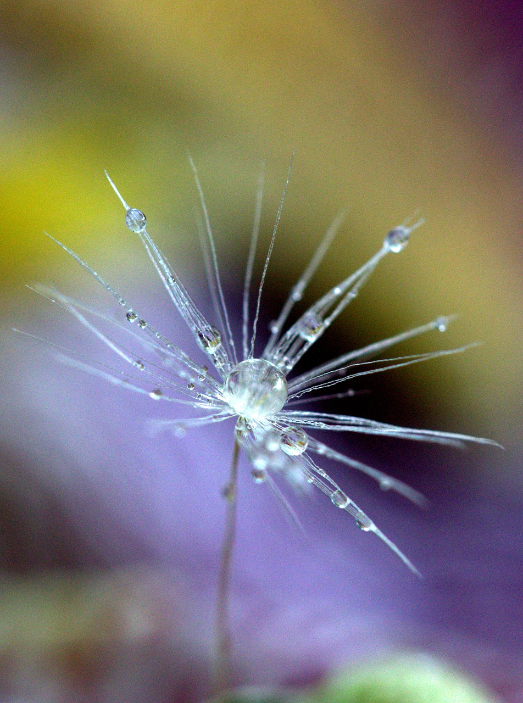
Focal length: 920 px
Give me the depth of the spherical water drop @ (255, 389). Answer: 1.9 centimetres
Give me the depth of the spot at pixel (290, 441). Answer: 1.9 centimetres
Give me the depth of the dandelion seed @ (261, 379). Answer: 1.9 centimetres
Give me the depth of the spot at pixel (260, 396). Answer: 1.9 centimetres
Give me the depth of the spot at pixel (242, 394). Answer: 1.9 centimetres
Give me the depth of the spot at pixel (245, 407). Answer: 1.9 centimetres
